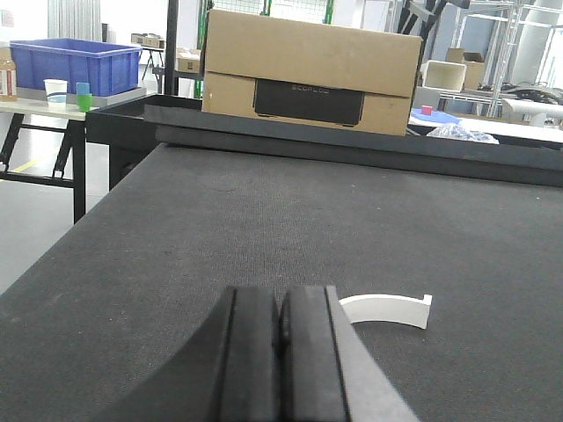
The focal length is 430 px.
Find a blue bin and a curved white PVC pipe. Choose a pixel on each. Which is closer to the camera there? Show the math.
Blue bin: pixel (104, 65), depth ≈ 147.6 cm
Curved white PVC pipe: pixel (390, 308), depth ≈ 40.8 cm
Compare the depths: 40.8 < 147.6
Answer: curved white PVC pipe
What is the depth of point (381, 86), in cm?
94.5
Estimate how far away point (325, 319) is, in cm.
9.5
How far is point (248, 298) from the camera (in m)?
0.101
